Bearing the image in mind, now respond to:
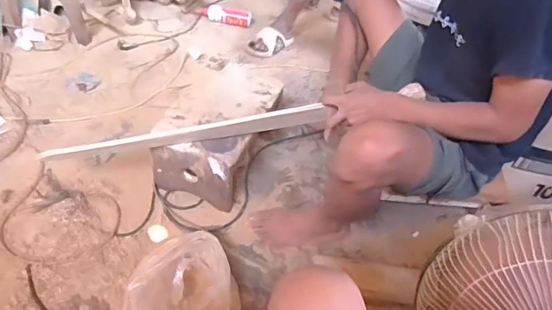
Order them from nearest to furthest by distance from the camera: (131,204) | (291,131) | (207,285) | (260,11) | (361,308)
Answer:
(361,308) < (207,285) < (131,204) < (291,131) < (260,11)

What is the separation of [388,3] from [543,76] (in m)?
0.529

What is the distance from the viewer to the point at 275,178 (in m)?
1.242

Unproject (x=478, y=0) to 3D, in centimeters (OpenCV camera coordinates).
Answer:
(38.0, -29.0, 79.4)

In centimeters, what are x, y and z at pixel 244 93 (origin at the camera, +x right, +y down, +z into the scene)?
(-8.9, -17.2, 117.8)

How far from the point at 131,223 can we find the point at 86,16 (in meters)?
0.944

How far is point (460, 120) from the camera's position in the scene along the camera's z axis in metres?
0.848

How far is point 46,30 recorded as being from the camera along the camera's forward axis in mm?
1593

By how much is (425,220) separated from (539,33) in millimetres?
629

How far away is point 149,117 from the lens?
1.368m

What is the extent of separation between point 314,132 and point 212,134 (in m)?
0.463

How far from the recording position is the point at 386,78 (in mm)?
1105

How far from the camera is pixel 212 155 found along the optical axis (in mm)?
997

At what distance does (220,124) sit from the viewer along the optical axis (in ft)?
3.341

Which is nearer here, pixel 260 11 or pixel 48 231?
pixel 48 231

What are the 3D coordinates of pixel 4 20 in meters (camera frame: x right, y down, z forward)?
(-1.010, -0.502, 1.576)

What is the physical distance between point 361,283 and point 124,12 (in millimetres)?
1433

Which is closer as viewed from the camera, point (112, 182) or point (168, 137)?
point (168, 137)

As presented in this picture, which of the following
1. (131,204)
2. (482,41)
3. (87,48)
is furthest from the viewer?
(87,48)

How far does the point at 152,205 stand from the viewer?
1116mm

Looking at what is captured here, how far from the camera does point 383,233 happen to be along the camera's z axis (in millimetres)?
1142

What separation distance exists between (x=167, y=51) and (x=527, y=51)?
1.279 meters

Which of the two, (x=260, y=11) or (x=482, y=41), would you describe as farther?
(x=260, y=11)
